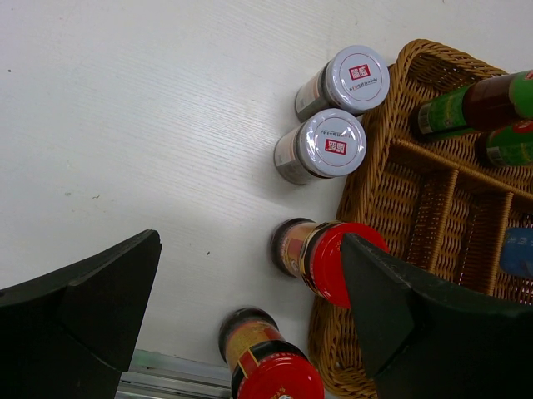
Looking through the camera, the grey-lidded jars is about 29 cm away.
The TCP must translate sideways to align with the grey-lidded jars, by 7 cm to the right.
